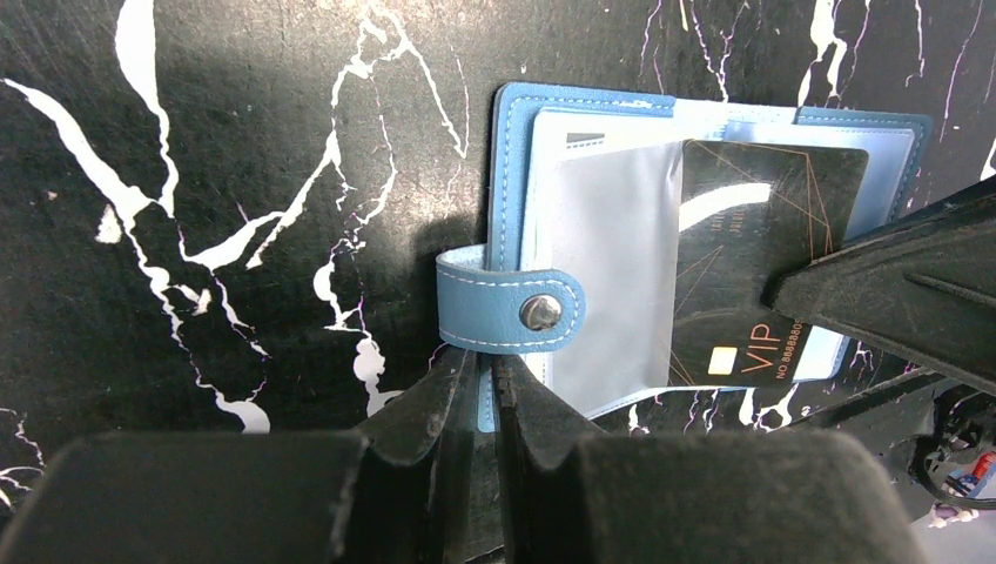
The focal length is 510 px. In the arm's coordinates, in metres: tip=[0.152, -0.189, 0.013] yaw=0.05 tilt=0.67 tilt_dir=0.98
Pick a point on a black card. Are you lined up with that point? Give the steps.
Black card: pixel (769, 194)
Where the gripper would land, going straight down: (477, 343)
Error right in the picture ≈ 0.089 m
Error up in the picture ≈ 0.041 m
Picture right, in the arm's axes = (cos(yaw), sin(yaw)) = (cos(0.05), sin(0.05)) = (0.999, 0.050)
Picture up, in the arm's axes = (-sin(yaw), cos(yaw)) = (-0.050, 0.999)
Move = error right × picture right + error up × picture up = 0.089 × (0.999, 0.050) + 0.041 × (-0.050, 0.999) = (0.087, 0.045) m
New position = tip + move = (0.152, -0.189) + (0.087, 0.045) = (0.239, -0.144) m
Distance to move = √(0.087² + 0.045²) = 0.098 m
Lined up (within 0.02 m)? 0.098 ≥ 0.02, so no
